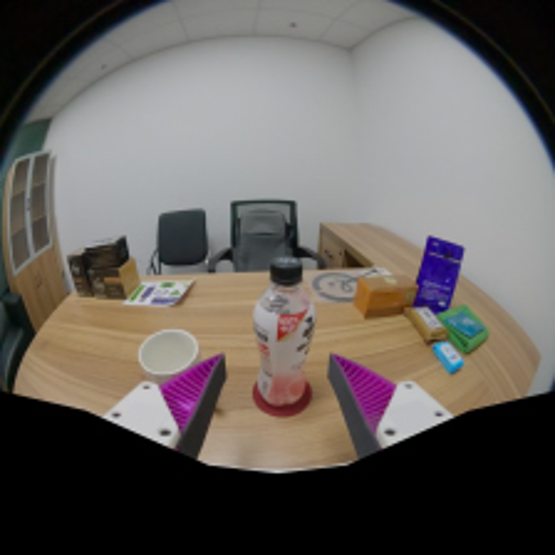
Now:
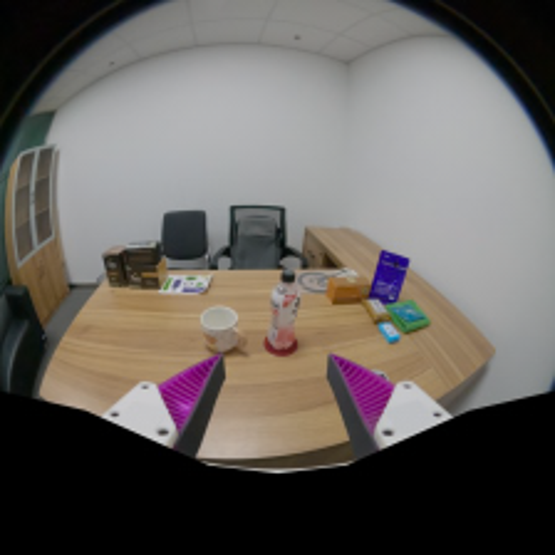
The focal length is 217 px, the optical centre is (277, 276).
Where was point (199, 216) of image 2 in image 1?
[198, 216]
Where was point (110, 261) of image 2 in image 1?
[74, 265]
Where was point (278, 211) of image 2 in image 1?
[288, 206]
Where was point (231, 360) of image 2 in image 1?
hidden
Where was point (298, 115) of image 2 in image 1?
[304, 101]
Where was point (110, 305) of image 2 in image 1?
[71, 318]
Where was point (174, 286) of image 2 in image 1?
[144, 295]
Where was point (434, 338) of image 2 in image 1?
[496, 356]
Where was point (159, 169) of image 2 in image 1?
[154, 168]
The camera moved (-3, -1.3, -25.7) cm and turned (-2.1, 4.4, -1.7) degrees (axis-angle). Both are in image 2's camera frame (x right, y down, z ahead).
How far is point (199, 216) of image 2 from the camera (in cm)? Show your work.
Same point in image 1: (198, 216)
Lens distortion: too large to triangulate
Depth by eye ≈ 156.5 cm
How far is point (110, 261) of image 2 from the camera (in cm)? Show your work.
Same point in image 1: (74, 265)
Lens distortion: too large to triangulate
Depth by eye ≈ 64.8 cm
